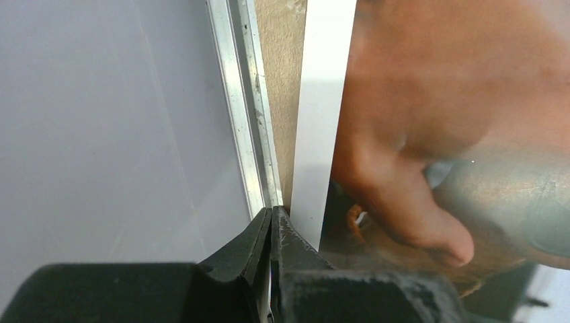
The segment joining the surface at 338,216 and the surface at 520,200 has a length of 6.6 centimeters.
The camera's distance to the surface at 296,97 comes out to 11.4 centimeters.
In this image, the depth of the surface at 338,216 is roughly 12.6 centimeters.
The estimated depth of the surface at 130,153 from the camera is 12.5 centimeters.
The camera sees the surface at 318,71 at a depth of 10.3 centimeters.
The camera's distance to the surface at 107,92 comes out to 11.5 centimeters.
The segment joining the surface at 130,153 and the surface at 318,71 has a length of 8.7 centimeters.
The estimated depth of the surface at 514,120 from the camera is 9.2 centimeters.
